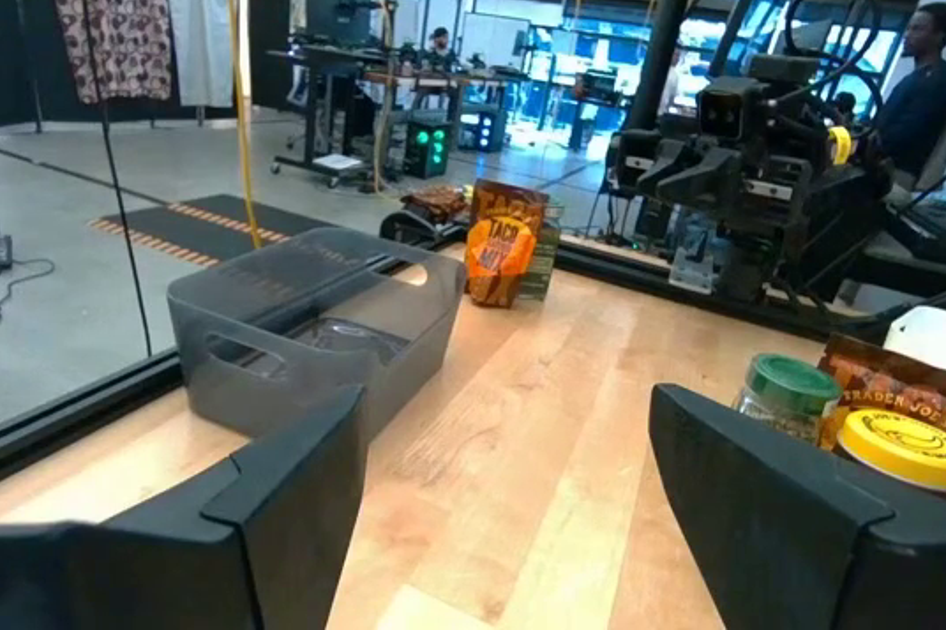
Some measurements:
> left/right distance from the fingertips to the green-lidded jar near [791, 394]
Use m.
right: 0.160
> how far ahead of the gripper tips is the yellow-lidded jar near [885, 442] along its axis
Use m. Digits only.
0.120
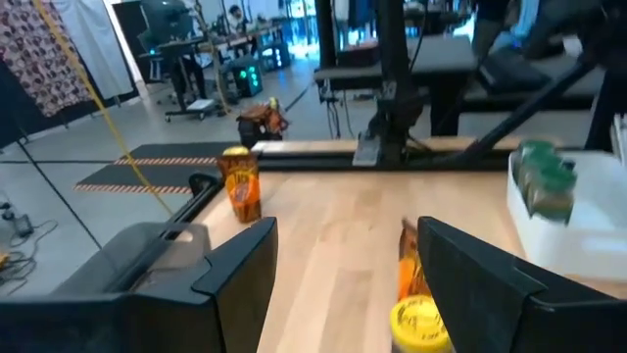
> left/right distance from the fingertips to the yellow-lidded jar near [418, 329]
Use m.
right: 0.065
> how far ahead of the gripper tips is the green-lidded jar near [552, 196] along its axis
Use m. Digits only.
0.254
